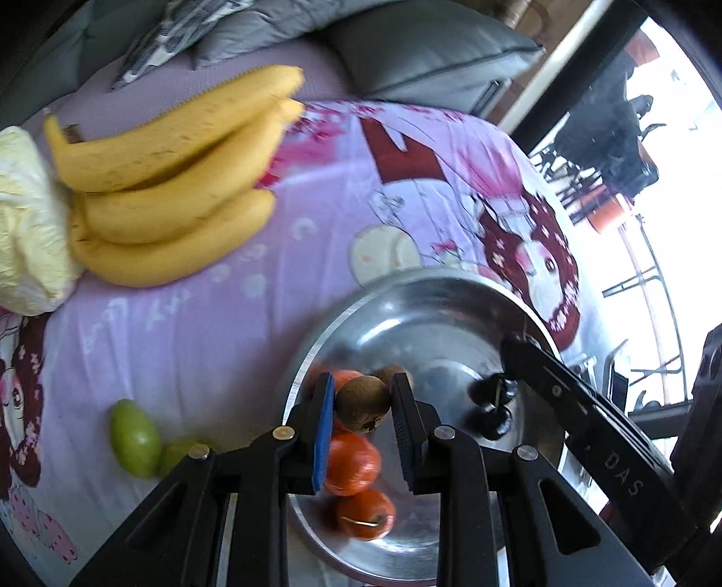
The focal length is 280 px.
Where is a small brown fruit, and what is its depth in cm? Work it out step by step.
Pixel: (362, 404)
Opposite edges: (341, 388), (383, 418)
Size in the image = sqrt((383 - 341)**2 + (418 - 388)**2) = 52 px
Real size ~ 2.3 cm
Depth = focal length * real size / size in the image = 280 * 2.3 / 52 = 12.4 cm
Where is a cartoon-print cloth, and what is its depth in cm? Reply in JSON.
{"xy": [379, 190], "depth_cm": 23.6}
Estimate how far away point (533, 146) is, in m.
0.62
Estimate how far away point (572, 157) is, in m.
0.71
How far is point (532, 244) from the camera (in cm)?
25.9
